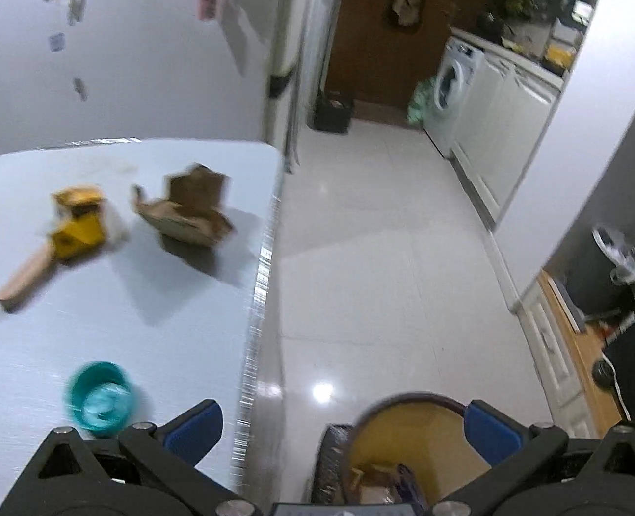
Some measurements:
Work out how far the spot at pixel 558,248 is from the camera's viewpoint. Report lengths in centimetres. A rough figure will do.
114 centimetres.

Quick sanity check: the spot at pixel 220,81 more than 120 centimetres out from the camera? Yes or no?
No.

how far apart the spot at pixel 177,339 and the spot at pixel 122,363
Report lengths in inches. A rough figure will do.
2 inches.

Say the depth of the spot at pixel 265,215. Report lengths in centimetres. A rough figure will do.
37 centimetres.

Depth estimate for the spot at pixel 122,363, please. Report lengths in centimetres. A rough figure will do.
23 centimetres.

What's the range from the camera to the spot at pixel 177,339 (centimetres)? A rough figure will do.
25 centimetres.

